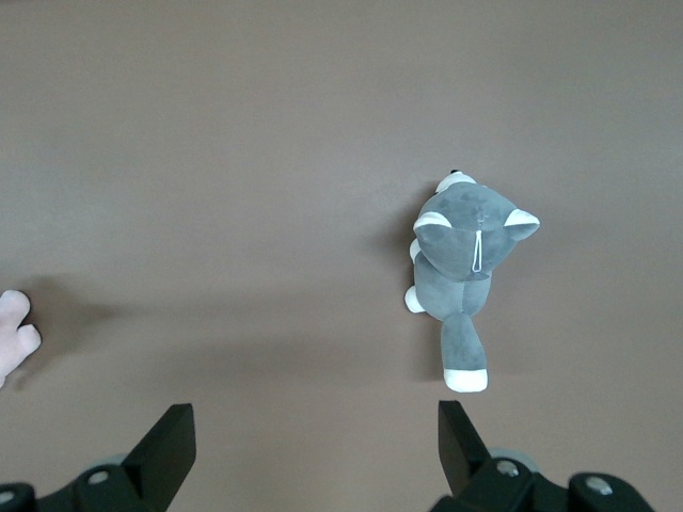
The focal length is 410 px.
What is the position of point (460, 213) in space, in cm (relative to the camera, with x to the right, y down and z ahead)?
(12.9, -4.9, 45.7)

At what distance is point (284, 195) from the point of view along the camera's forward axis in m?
0.60

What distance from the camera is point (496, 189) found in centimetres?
60.0

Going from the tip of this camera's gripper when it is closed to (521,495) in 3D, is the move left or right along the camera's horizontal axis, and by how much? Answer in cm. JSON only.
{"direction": "right", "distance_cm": 5.2}

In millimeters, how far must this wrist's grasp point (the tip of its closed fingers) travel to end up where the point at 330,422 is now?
493

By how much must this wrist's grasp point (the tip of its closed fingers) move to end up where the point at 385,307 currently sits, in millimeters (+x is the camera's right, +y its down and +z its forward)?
(72, 14, 445)

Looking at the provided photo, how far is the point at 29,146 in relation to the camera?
58.8 centimetres

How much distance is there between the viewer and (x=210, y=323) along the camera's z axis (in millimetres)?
607

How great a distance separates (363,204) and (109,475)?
520mm

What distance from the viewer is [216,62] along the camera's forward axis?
58.4cm

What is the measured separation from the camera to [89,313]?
60.4cm

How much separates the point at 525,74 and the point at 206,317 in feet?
1.91

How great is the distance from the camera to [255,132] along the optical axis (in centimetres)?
59.0

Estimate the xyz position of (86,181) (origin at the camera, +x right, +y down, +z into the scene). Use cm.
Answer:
(-37.2, -11.0, 59.2)

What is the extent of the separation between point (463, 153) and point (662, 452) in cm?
54.9

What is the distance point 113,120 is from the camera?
0.59 metres

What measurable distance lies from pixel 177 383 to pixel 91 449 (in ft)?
0.55

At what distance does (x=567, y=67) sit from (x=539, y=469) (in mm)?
600

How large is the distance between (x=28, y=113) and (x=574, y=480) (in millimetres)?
750

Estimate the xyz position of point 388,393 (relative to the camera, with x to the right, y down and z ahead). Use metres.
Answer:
(0.067, 0.203, 0.617)

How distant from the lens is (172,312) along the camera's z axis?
1.985 ft

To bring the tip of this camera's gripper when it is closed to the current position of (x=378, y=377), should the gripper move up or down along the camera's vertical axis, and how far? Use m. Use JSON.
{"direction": "down", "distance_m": 0.118}
